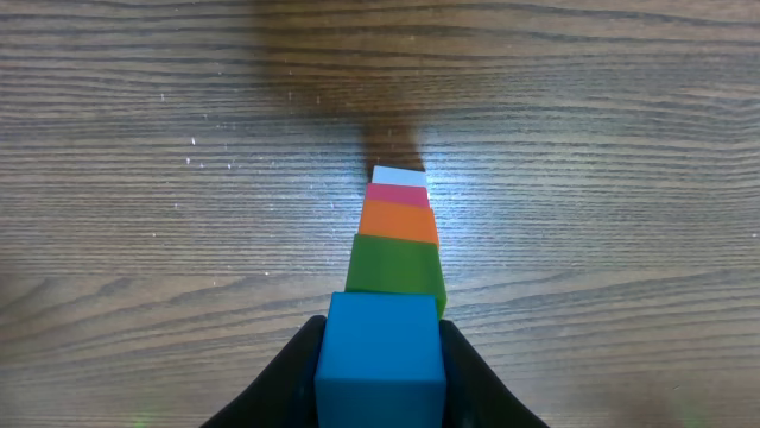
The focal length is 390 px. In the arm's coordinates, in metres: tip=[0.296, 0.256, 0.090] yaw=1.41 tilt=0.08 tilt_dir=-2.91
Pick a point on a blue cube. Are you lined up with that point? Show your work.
Blue cube: pixel (380, 356)
Where the gripper would land: (379, 337)
Error right in the image ≈ 0.000 m
Error up in the image ≈ 0.011 m, after correcting for the viewing angle (in raw pixels, the point is below the landing spot)
Image right, in the arm's axes = (cos(yaw), sin(yaw)) = (cos(1.41), sin(1.41)) = (0.160, 0.987)
Image up, in the arm's axes = (-sin(yaw), cos(yaw)) = (-0.987, 0.160)
Move = error right × image right + error up × image up = 0.000 × (0.160, 0.987) + 0.011 × (-0.987, 0.160) = (-0.011, 0.002) m
Goal = tip + move = (0.296, 0.256) + (-0.011, 0.002) = (0.285, 0.258) m
Distance to move = √((-0.011)² + 0.002²) = 0.011 m
Lined up (within 0.02 m)? 0.011 < 0.02, so yes
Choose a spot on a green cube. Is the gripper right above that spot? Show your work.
Green cube: pixel (396, 264)
Where the gripper would land: (379, 337)
Error right in the image ≈ 0.004 m
Error up in the image ≈ 0.014 m
Image right, in the arm's axes = (cos(yaw), sin(yaw)) = (cos(1.41), sin(1.41)) = (0.160, 0.987)
Image up, in the arm's axes = (-sin(yaw), cos(yaw)) = (-0.987, 0.160)
Move = error right × image right + error up × image up = 0.004 × (0.160, 0.987) + 0.014 × (-0.987, 0.160) = (-0.013, 0.006) m
Goal = tip + move = (0.296, 0.256) + (-0.013, 0.006) = (0.283, 0.262) m
Distance to move = √((-0.013)² + 0.006²) = 0.014 m
Lined up (within 0.02 m)? 0.014 < 0.02, so yes
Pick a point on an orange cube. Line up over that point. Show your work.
Orange cube: pixel (398, 220)
Where the gripper would land: (379, 337)
Error right in the image ≈ 0.004 m
Error up in the image ≈ 0.016 m
Image right, in the arm's axes = (cos(yaw), sin(yaw)) = (cos(1.41), sin(1.41)) = (0.160, 0.987)
Image up, in the arm's axes = (-sin(yaw), cos(yaw)) = (-0.987, 0.160)
Move = error right × image right + error up × image up = 0.004 × (0.160, 0.987) + 0.016 × (-0.987, 0.160) = (-0.015, 0.007) m
Goal = tip + move = (0.296, 0.256) + (-0.015, 0.007) = (0.281, 0.263) m
Distance to move = √((-0.015)² + 0.007²) = 0.017 m
Lined up already (within 0.02 m)? 0.017 < 0.02, so yes
